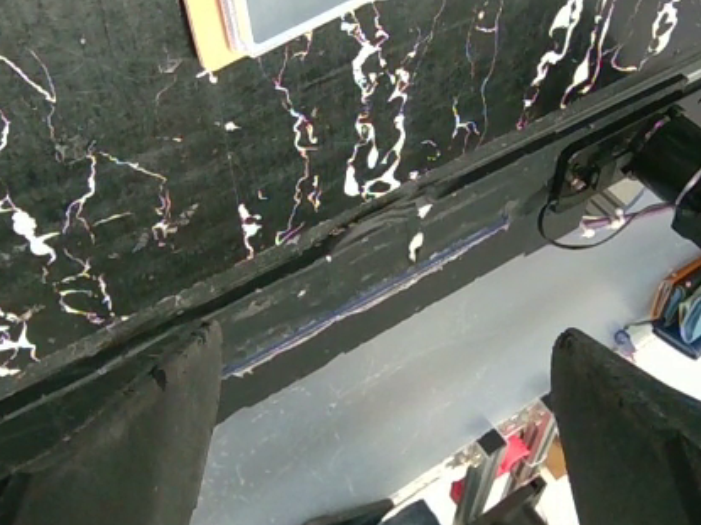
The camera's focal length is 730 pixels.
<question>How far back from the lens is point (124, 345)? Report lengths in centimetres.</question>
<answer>About 40.9 cm.</answer>
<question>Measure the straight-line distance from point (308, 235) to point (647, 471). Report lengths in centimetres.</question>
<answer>About 34.7 cm.</answer>
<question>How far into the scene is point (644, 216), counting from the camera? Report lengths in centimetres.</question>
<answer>About 70.9 cm.</answer>
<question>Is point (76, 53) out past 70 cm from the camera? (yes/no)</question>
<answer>No.</answer>
